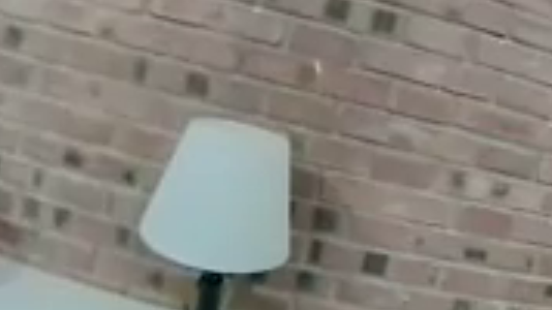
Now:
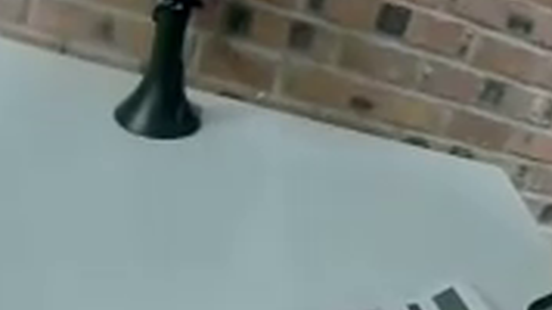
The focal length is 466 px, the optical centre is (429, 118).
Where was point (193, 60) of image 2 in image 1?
[226, 302]
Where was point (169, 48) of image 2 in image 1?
[207, 309]
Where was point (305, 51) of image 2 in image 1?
[309, 291]
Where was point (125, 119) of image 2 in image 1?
out of view
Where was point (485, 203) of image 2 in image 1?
out of view
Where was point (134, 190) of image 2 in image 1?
out of view
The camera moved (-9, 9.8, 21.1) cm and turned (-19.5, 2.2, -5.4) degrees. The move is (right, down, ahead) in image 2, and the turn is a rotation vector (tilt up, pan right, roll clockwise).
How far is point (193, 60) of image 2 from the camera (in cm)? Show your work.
In image 1: (226, 302)
Lens distortion: too large to triangulate
Depth by eye: about 58.6 cm
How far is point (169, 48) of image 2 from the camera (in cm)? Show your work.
In image 1: (207, 309)
Lens distortion: too large to triangulate
Depth by eye: about 45.9 cm
